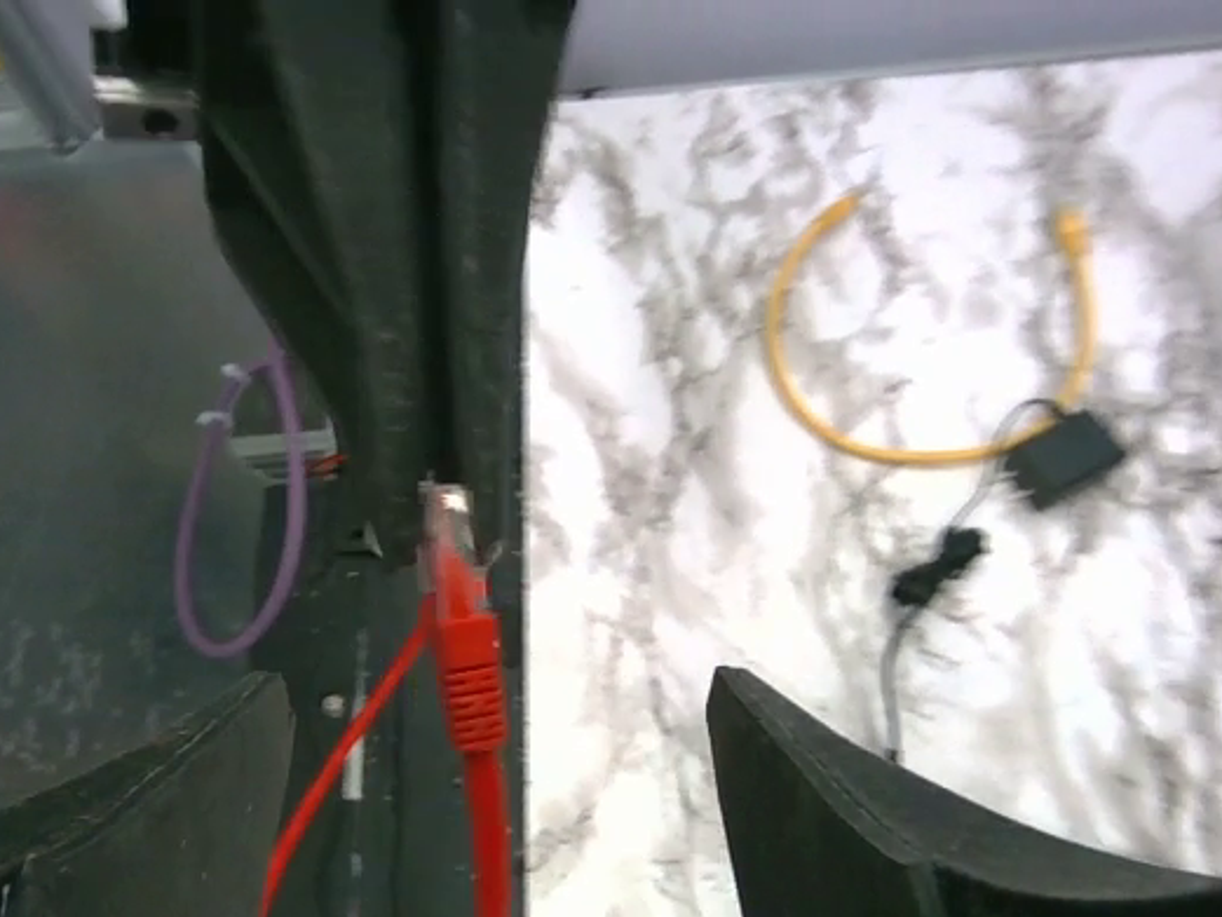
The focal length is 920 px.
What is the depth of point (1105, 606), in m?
0.467
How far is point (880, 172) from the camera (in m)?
0.591
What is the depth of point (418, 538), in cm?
14.5
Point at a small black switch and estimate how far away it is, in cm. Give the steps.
Pixel: (1075, 451)
Edge pixels: (1020, 490), (1106, 430)
Size in the image = √((1106 − 1020)² + (490 − 430)²) = 105 px
True size ≈ 5.4 cm
Distance from the camera = focal length × true size ÷ size in the image = 920 × 5.4 ÷ 105 = 47.3 cm
